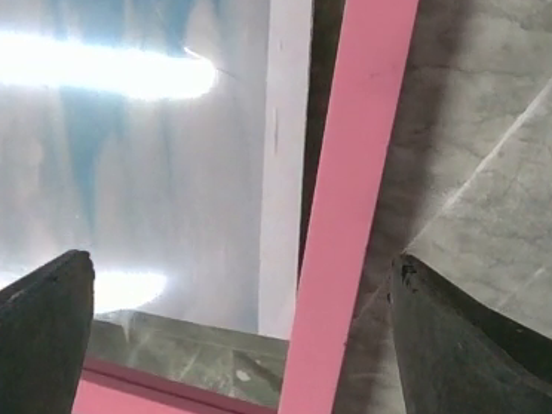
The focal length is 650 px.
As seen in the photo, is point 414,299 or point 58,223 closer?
point 414,299

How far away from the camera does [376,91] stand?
185 mm

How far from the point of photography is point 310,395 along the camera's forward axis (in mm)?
238

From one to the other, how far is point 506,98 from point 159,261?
15.1 centimetres

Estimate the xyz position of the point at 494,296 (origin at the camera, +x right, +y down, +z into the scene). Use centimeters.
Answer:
(7.1, 2.9, 21.0)

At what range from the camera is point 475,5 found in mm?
187

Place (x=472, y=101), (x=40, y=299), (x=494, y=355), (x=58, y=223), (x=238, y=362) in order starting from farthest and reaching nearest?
(x=238, y=362) > (x=58, y=223) > (x=472, y=101) > (x=40, y=299) > (x=494, y=355)

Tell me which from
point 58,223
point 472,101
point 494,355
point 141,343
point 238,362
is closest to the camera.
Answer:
point 494,355

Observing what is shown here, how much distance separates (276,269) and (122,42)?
0.10 metres

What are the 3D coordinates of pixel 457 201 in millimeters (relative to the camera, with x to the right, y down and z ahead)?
(58, -2, 209)

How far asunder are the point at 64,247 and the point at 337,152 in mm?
144

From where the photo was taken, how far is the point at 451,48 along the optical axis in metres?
0.20

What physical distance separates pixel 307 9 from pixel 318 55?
0.02 m

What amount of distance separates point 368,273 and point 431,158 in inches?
2.09

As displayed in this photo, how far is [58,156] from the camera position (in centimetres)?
26.6

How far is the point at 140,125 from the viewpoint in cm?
25.0

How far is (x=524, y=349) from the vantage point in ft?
0.29

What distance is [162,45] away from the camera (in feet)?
0.77

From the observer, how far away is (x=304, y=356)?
23.2 cm

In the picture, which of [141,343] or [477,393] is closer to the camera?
[477,393]

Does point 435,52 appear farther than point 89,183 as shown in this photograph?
No

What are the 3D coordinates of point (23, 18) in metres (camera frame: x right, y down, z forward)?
(-0.100, -0.075, 0.250)

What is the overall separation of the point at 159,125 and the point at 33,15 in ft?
0.22
